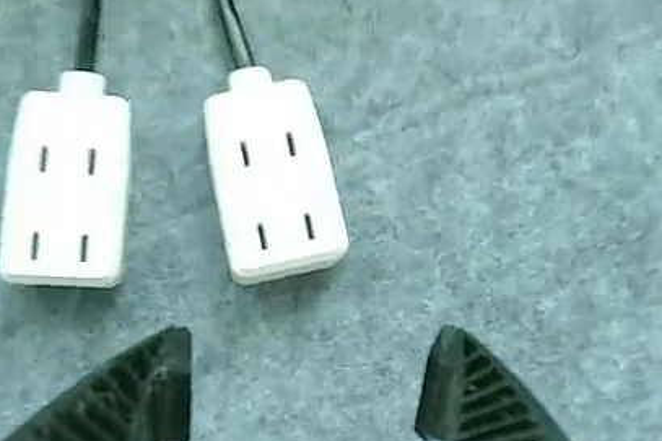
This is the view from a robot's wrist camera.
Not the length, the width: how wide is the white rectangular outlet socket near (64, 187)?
roughly 31 mm

